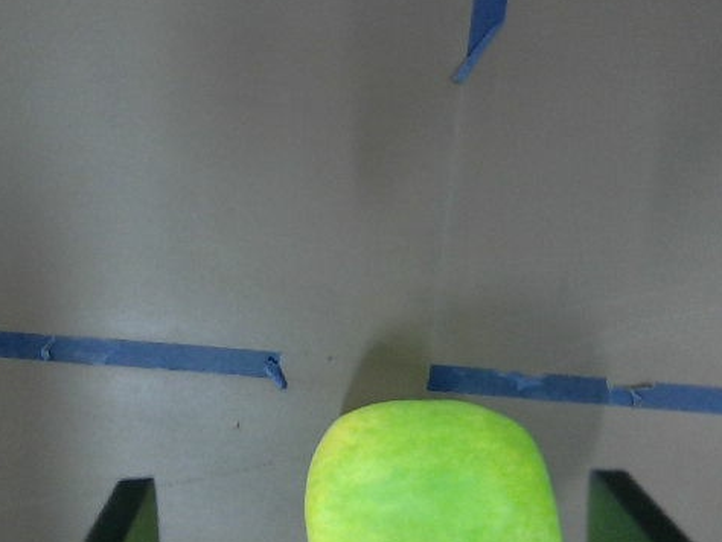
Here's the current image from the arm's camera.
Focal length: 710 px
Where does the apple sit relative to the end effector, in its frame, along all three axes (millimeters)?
The move is 20 mm to the right, 21 mm down and 34 mm forward.
